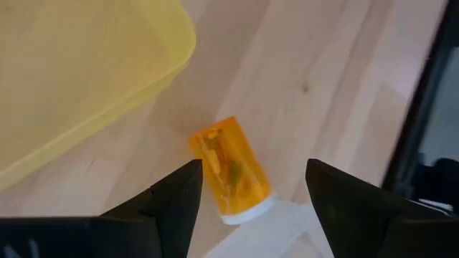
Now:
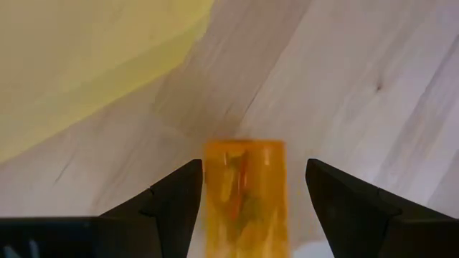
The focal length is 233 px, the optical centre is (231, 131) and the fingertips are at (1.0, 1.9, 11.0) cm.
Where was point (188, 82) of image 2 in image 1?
[174, 97]
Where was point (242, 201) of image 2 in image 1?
[229, 168]
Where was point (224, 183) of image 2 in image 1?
[212, 160]
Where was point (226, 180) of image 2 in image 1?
[212, 159]
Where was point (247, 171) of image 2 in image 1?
[222, 145]
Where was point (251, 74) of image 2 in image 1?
[217, 87]
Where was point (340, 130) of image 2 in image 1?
[282, 121]
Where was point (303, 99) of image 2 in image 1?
[254, 102]
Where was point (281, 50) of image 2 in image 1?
[236, 69]
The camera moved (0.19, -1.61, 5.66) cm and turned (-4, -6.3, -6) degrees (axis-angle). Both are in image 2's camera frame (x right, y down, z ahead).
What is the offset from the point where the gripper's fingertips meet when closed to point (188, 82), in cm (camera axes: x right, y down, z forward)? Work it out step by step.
Same point in image 1: (174, 97)
Lens distortion: small, but the parallax is too slight for a reliable depth
Depth ≈ 12.3 cm
Right of the camera = (x − centre x) × depth ÷ focal length = (188 − 231) × 12.3 ÷ 233 = -2.3 cm
Down from the camera = (y − centre y) × depth ÷ focal length = (82 − 131) × 12.3 ÷ 233 = -2.6 cm
Offset = (right, down, depth) − fingertips = (-2.3, -2.6, 12.3) − (1.0, 1.9, 11.0) = (-3.3, -4.5, 1.3) cm
Between the fingers? no
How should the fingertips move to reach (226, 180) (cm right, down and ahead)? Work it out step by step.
Same point in image 1: (212, 159)
Lens distortion: small
Corrected for the turn = (212, 159) rotated by (4, 6.3, 6) degrees = (236, 142)
Disparity in y = 142 − 180 = -38 px
Pixels from centre = 142 − 131 = 11 px
Depth = (focal length × move down − pixels from centre × move ahead) ÷ disparity = (233 × (-1.61) − 11 × 5.66) ÷ (-38) = (-375.13 − 62.26) ÷ (-38) = -437.39 ÷ (-38) = 11.5 cm
Right of the camera = (x − centre x) × depth ÷ focal length = (226 − 231) × 11.5 ÷ 233 = -0.2 cm
Down from the camera = (y − centre y) × depth ÷ focal length = (180 − 131) × 11.5 ÷ 233 = 2.4 cm
Offset = (right, down, depth) − fingertips = (-0.2, 2.4, 11.5) − (1.0, 1.9, 11.0) = (-1.2, 0.5, 0.5) cm
Between the fingers? yes
